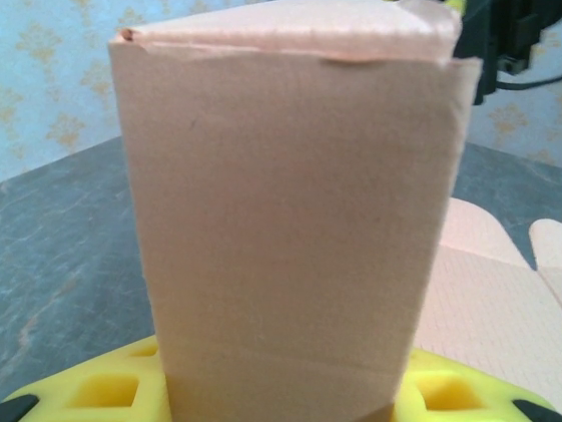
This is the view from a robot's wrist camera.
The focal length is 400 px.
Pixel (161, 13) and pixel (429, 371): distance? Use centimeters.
70 centimeters
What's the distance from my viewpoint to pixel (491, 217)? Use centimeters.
49 centimeters
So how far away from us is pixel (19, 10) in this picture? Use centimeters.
47 centimeters
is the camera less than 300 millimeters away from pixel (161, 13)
no
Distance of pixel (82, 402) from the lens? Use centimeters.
6 centimeters
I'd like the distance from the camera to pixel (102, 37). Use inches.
22 inches
